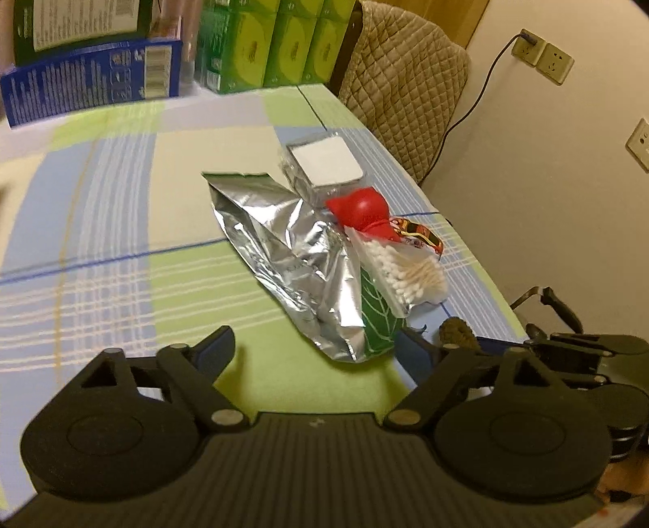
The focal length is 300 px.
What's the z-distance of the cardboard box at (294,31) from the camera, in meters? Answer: That's 0.370 meters.
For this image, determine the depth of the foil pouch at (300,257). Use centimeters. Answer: The foil pouch at (300,257) sits about 20.0 centimeters away.
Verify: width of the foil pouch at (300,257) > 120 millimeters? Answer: no
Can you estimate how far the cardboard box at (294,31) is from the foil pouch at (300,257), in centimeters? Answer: 38.6 centimeters or so.
